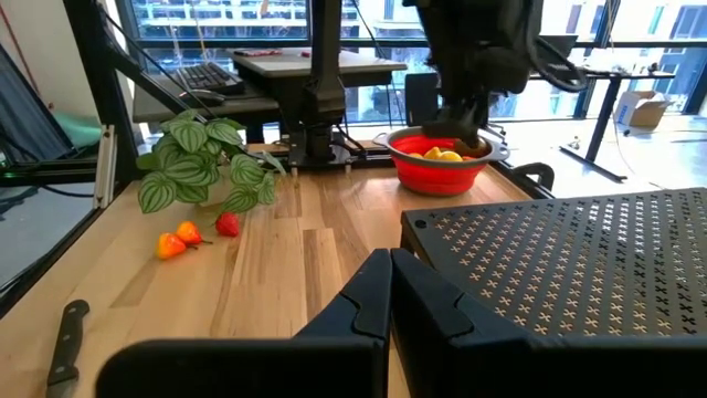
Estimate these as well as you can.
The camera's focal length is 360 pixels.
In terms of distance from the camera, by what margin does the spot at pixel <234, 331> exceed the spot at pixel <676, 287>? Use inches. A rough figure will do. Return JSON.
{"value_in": 5}

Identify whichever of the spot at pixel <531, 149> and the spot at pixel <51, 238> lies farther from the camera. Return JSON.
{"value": "spot at pixel <531, 149>"}

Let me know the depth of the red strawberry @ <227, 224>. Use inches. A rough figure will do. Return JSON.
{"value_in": 20}

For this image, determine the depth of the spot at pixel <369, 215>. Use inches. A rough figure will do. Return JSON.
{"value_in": 23}

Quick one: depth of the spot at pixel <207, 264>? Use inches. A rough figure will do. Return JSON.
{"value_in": 18}

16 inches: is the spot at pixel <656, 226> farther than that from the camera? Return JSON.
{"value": false}

